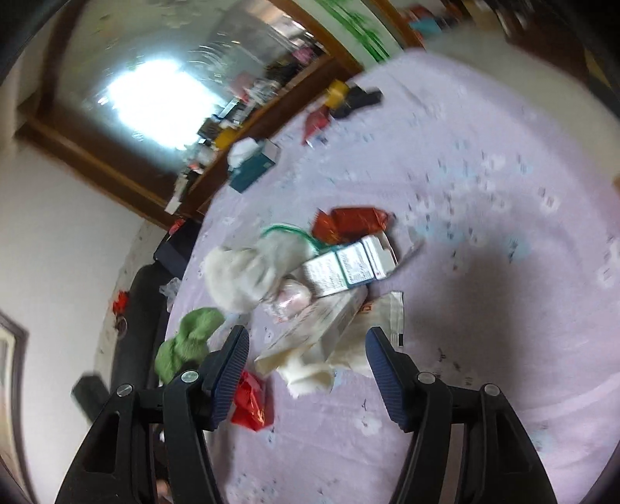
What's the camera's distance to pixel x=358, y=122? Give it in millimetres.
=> 367
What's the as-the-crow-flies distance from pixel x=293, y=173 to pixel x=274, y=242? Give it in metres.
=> 0.304
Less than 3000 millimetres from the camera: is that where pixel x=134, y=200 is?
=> yes
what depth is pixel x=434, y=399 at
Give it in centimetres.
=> 6.1
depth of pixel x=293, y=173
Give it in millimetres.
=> 447
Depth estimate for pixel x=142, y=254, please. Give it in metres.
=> 1.439
